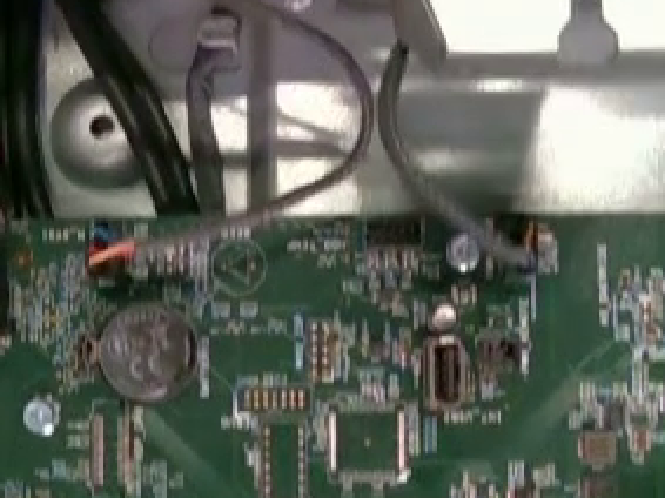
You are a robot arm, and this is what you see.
Which is nearer to us in this shot, the spot at (400, 205) or the spot at (593, 15)? Reply in plain English.
=> I'd say the spot at (593, 15).
Give me the range from the camera to the spot at (402, 106). Use cm. Reply in plain English.
=> Roughly 23cm from the viewpoint.
Depth estimate for the spot at (266, 398), please. Use cm. Reply in plain English.
=> The camera is 20cm from the spot at (266, 398).
Judging from the image, how far is the spot at (125, 73) from the spot at (402, 106), in cm? Reply in plain English.
=> Just about 7cm.
